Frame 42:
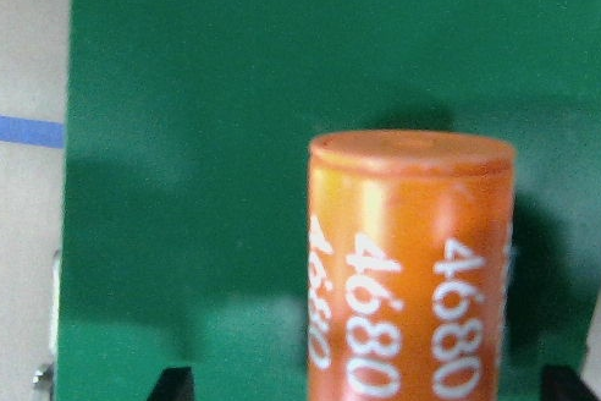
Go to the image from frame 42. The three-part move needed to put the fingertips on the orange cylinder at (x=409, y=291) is 0.2 inches to the right, 1.5 inches up and 1.7 inches back.
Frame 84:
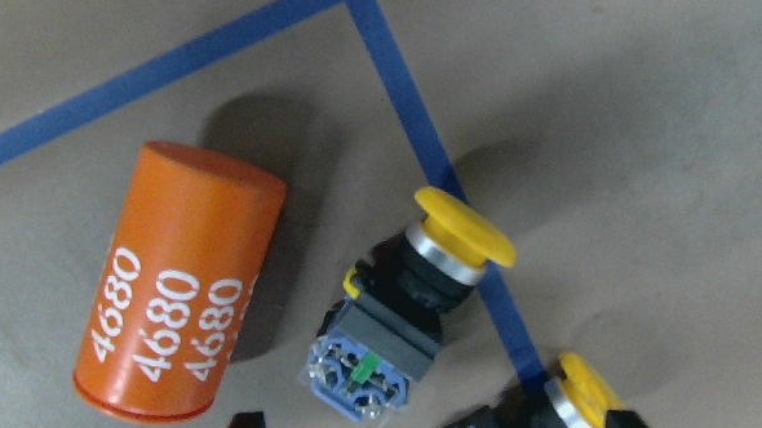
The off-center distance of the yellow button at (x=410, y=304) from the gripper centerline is 0.3 inches to the left.
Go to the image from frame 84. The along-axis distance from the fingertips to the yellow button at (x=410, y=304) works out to 1.2 inches.
